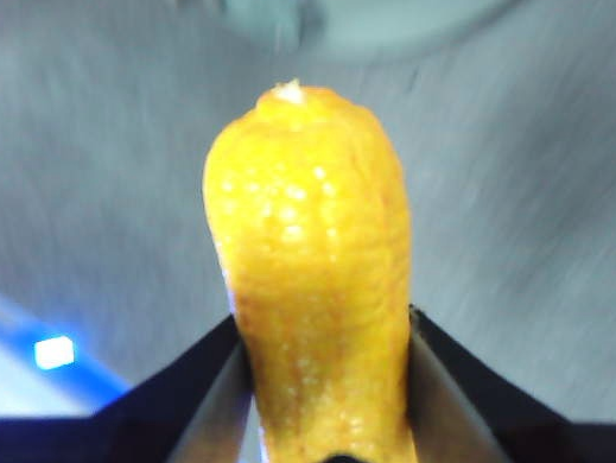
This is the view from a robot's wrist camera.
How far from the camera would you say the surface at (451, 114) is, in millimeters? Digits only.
319
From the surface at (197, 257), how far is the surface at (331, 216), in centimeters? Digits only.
26.3
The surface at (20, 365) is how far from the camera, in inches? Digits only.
14.3
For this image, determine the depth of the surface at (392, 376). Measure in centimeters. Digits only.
10.8
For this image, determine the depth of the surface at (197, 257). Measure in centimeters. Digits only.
34.4
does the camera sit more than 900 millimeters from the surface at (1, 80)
No
